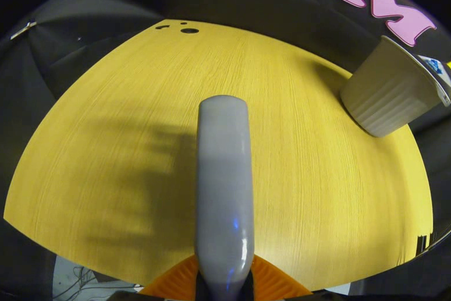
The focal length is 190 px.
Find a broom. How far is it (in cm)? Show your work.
Position in the image: (224, 185)
Edges: (195, 236), (254, 236)
Size in pixels = 254 - 195 = 59 px
Actual size ~ 3.4 cm
Depth = focal length * actual size / size in pixels = 190 * 3.4 / 59 = 10.9 cm
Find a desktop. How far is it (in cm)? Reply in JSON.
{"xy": [134, 133], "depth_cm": 23.8}
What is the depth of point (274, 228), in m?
0.228
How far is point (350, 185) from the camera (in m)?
0.277
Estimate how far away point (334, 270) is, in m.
0.218
